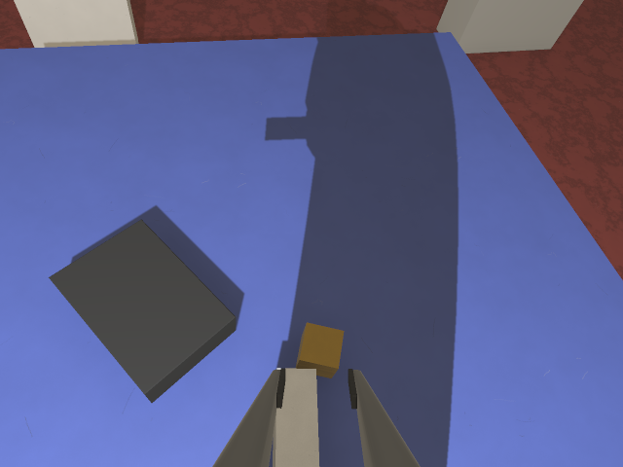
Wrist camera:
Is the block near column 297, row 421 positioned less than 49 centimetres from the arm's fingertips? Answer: yes
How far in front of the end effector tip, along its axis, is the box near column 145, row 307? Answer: 22.3 centimetres
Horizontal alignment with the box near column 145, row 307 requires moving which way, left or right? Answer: left
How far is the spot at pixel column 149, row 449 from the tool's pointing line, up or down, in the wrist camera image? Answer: down: 16.4 centimetres
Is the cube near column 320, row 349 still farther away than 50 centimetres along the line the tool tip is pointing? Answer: no
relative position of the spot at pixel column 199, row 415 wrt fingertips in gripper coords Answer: left: 9.9 centimetres, down: 14.8 centimetres, forward: 20.1 centimetres
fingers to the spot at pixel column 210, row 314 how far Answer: 25.5 centimetres
